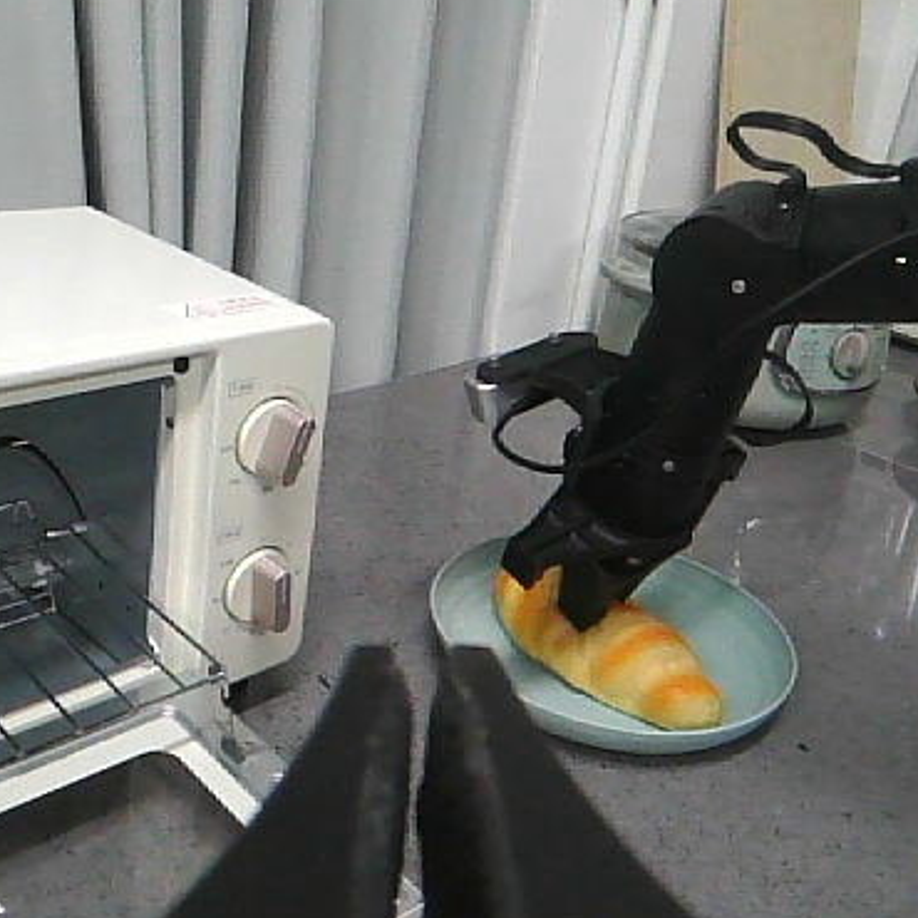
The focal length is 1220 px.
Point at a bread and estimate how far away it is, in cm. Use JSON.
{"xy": [631, 661], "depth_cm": 62.2}
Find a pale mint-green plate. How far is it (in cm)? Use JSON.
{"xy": [740, 641], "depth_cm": 70.5}
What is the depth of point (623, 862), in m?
0.08
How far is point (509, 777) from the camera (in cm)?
8.7
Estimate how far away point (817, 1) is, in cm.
125.7
